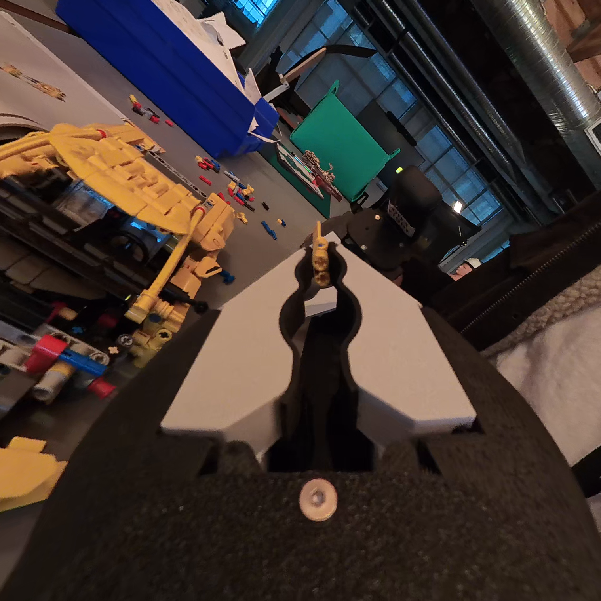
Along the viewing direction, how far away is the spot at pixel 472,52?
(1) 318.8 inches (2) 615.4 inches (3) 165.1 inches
3
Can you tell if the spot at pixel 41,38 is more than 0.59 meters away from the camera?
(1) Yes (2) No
2
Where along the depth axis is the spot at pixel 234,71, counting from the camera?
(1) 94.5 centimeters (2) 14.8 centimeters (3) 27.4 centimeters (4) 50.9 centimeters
4
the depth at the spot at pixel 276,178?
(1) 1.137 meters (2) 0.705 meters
2
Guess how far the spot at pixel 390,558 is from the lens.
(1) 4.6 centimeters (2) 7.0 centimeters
1
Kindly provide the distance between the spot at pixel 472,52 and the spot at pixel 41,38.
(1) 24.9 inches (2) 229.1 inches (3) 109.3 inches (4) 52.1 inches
2
